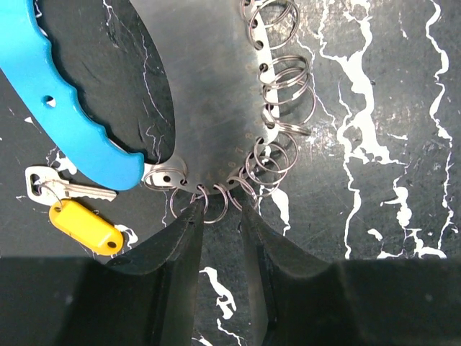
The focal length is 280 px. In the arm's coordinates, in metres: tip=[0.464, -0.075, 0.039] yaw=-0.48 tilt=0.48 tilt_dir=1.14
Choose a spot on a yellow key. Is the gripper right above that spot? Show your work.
Yellow key: at (70, 218)
Where the gripper would land: (222, 196)
Error right in the picture ≈ -0.093 m
Error up in the picture ≈ -0.017 m
Picture right, in the arm's axes = (cos(yaw), sin(yaw)) = (cos(-0.48), sin(-0.48)) = (0.887, -0.462)
Picture up, in the arm's axes = (-sin(yaw), cos(yaw)) = (0.462, 0.887)
Move = error right · picture right + error up · picture up = -0.093 · (0.887, -0.462) + (-0.017) · (0.462, 0.887) = (-0.090, 0.028) m
New position = tip + move = (0.464, -0.075) + (-0.090, 0.028) = (0.374, -0.047) m
Length of the move = √((-0.090)² + 0.028²) = 0.094 m
Lined up (within 0.02 m)? 0.094 ≥ 0.02, so no
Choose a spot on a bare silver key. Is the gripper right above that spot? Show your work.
Bare silver key: at (40, 176)
Where the gripper would land: (222, 196)
Error right in the picture ≈ -0.107 m
Error up in the picture ≈ 0.010 m
Picture right, in the arm's axes = (cos(yaw), sin(yaw)) = (cos(-0.48), sin(-0.48)) = (0.887, -0.462)
Picture up, in the arm's axes = (-sin(yaw), cos(yaw)) = (0.462, 0.887)
Move = error right · picture right + error up · picture up = -0.107 · (0.887, -0.462) + 0.010 · (0.462, 0.887) = (-0.090, 0.058) m
New position = tip + move = (0.464, -0.075) + (-0.090, 0.058) = (0.374, -0.017) m
Length of the move = √((-0.090)² + 0.058²) = 0.107 m
Lined up (within 0.02 m)? 0.107 ≥ 0.02, so no
